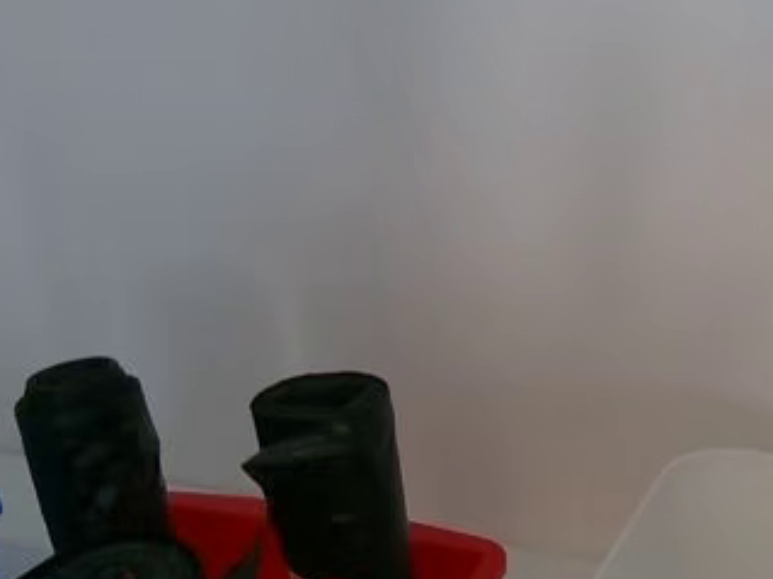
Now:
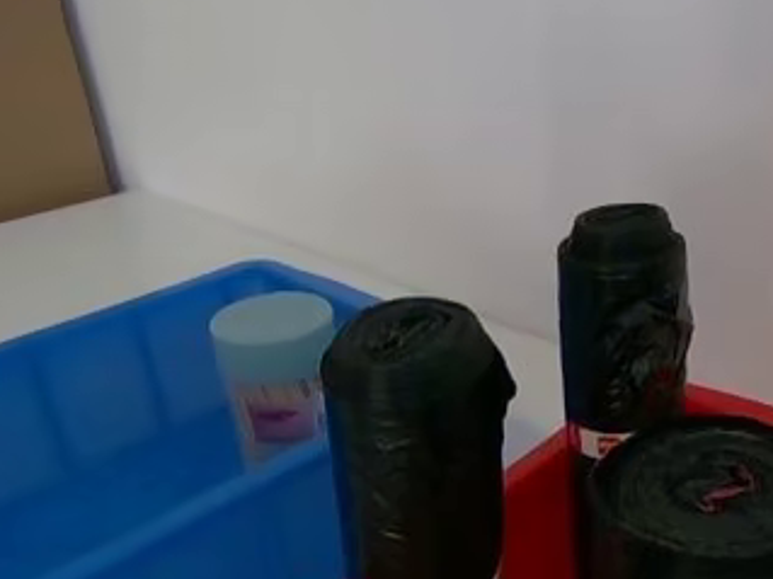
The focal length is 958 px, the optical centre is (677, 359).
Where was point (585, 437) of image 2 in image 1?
hidden
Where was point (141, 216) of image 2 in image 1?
out of view
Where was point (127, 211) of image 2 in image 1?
out of view
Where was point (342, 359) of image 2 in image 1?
out of view
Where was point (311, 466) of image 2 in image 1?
out of view
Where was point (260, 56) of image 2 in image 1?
out of view
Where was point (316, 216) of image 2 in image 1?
out of view
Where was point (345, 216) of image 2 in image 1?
out of view
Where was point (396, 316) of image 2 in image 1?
out of view
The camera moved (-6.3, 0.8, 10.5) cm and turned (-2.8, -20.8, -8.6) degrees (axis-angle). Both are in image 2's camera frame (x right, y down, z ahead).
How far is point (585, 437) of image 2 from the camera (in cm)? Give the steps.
Same point in image 1: hidden, so can't triangulate
Depth ≈ 31.4 cm
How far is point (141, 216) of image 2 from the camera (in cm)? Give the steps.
Same point in image 1: out of view, so can't triangulate
Depth ≈ 72.1 cm
